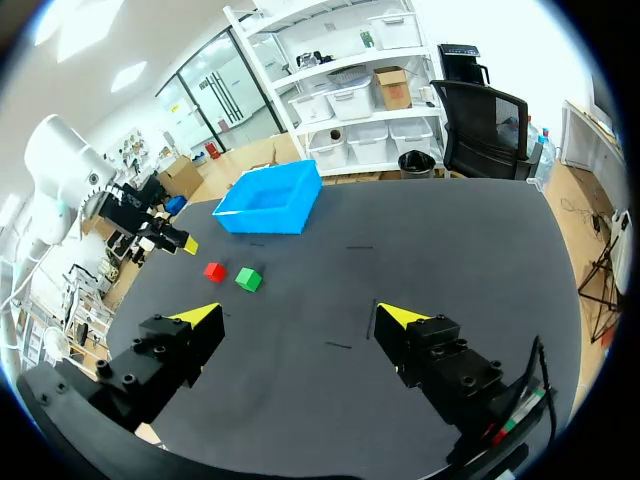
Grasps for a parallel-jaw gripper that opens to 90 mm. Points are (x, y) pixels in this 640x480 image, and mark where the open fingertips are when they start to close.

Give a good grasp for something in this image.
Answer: [[240, 296], [258, 267]]

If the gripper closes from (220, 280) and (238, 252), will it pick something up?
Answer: No

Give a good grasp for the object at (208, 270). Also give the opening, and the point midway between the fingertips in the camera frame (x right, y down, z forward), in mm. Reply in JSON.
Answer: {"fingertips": [[209, 284], [225, 263]], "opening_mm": 60, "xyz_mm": [-195, 87, 421]}

